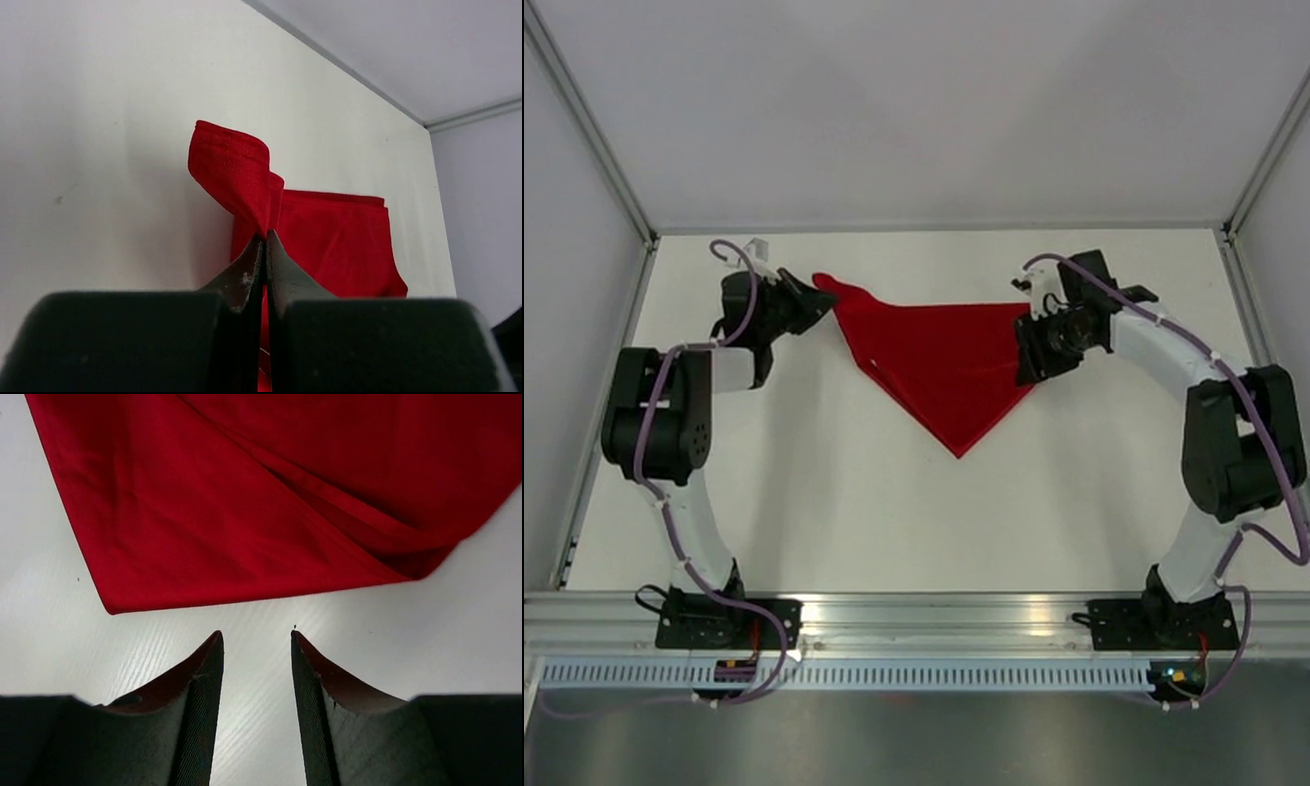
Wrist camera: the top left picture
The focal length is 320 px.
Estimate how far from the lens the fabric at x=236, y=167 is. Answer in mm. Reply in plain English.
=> The fabric at x=236, y=167 has a depth from the camera of 128 mm.
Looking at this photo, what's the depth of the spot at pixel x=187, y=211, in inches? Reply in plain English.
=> The range from the camera to the spot at pixel x=187, y=211 is 8.9 in.
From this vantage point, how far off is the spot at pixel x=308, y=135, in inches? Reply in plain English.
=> The distance from the camera to the spot at pixel x=308, y=135 is 14.3 in.
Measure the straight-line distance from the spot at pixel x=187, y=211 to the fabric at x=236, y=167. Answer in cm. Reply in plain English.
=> The spot at pixel x=187, y=211 and the fabric at x=236, y=167 are 11.0 cm apart.
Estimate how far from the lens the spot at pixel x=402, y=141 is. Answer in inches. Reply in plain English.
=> From the lens, the spot at pixel x=402, y=141 is about 24.0 in away.
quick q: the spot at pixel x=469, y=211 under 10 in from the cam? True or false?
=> False
